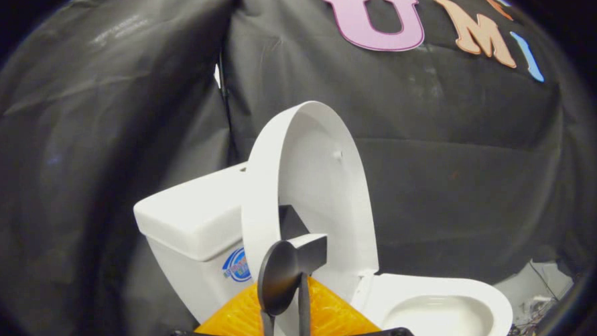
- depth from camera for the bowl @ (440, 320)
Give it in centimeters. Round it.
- 27cm
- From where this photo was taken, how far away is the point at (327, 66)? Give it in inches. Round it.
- 22in
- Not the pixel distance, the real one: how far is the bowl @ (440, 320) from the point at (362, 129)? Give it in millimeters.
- 587mm
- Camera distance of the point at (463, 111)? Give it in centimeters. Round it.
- 52cm
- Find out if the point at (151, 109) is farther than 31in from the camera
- no
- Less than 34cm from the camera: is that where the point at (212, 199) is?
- yes
